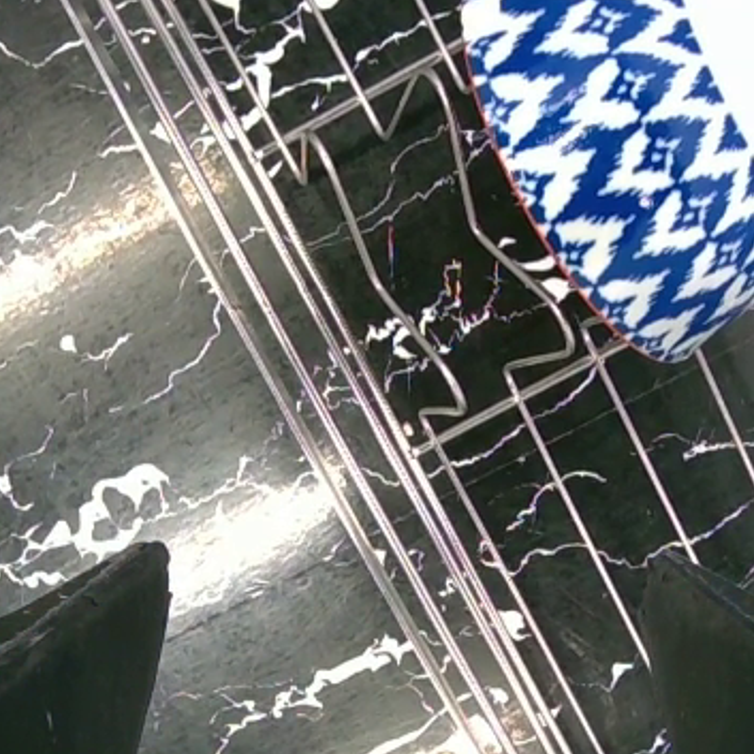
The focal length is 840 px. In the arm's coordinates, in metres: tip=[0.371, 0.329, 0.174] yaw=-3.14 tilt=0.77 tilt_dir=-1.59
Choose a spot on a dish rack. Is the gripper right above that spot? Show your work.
Dish rack: at (445, 383)
Going straight down, the gripper lands at: (393, 471)
Error right in the image ~ 0.019 m
Error up in the image ~ 0.032 m
Image right, in the arm's axes = (cos(yaw), sin(yaw)) = (cos(-3.14), sin(-3.14)) = (-1.000, -0.002)
Image up, in the arm's axes = (-sin(yaw), cos(yaw)) = (0.002, -1.000)
Move = error right * image right + error up * image up = 0.019 * (-1.000, -0.002) + 0.032 * (0.002, -1.000) = (-0.019, -0.032) m
Goal = tip + move = (0.371, 0.329) + (-0.019, -0.032) = (0.352, 0.297) m
Length of the move = sqrt((-0.019)**2 + (-0.032)**2) = 0.037 m
Lined up (within 0.02 m)? 0.037 >= 0.02, so no
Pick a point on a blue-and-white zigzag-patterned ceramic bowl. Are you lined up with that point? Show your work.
Blue-and-white zigzag-patterned ceramic bowl: at (658, 131)
Going straight down, the gripper lands at: (393, 471)
Error right in the image ~ 0.055 m
Error up in the image ~ 0.086 m
Image right, in the arm's axes = (cos(yaw), sin(yaw)) = (cos(-3.14), sin(-3.14)) = (-1.000, -0.002)
Image up, in the arm's axes = (-sin(yaw), cos(yaw)) = (0.002, -1.000)
Move = error right * image right + error up * image up = 0.055 * (-1.000, -0.002) + 0.086 * (0.002, -1.000) = (-0.055, -0.086) m
Goal = tip + move = (0.371, 0.329) + (-0.055, -0.086) = (0.316, 0.243) m
Length of the move = sqrt((-0.055)**2 + (-0.086)**2) = 0.102 m
Lined up (within 0.02 m)? 0.102 >= 0.02, so no
